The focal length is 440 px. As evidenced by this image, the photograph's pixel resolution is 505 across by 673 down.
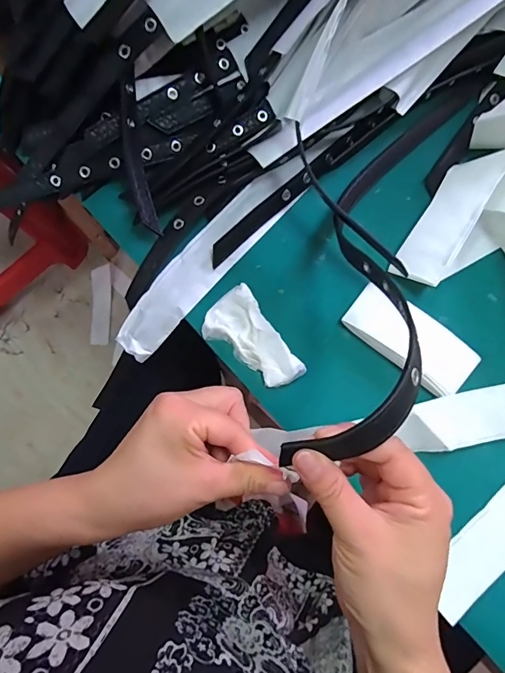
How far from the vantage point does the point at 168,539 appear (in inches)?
16.78

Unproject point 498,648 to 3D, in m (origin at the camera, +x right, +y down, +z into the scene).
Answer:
(0.200, 0.253, 0.354)

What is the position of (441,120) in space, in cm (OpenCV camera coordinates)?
(19.5, -22.3, 45.0)

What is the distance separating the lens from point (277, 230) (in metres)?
0.419

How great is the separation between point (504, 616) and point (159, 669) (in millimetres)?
307

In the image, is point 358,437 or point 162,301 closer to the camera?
point 358,437

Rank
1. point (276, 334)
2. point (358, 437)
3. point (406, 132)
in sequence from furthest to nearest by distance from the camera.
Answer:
point (406, 132) → point (276, 334) → point (358, 437)

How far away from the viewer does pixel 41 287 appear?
1.190 metres

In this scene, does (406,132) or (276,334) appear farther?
(406,132)

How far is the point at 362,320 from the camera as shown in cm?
39.2

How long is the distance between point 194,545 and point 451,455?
251 mm

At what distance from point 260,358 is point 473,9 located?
39.1 centimetres

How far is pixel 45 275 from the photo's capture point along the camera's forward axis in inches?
46.62

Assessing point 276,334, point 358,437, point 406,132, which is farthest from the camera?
point 406,132

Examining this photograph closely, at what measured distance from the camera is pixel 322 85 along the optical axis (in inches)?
16.18

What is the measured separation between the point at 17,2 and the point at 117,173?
0.464 ft

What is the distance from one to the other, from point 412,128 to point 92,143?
0.315 meters

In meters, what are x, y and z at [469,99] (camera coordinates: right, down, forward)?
(0.225, -0.245, 0.451)

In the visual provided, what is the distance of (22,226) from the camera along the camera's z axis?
0.965m

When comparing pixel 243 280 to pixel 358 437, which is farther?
pixel 243 280

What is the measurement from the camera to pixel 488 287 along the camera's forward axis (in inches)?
16.40

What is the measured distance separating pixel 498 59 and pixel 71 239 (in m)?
0.982

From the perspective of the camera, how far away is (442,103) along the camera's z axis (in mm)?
449
